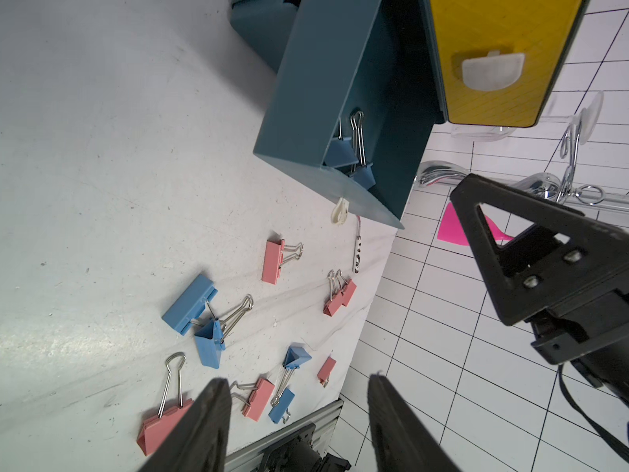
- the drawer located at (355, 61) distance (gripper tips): 0.152 meters
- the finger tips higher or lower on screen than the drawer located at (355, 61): lower
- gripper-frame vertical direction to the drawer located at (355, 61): up
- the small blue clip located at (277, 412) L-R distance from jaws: left 0.025 meters
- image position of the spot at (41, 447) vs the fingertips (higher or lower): lower
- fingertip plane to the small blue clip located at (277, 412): 0.221 meters
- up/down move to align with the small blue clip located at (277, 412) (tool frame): down 0.374 meters
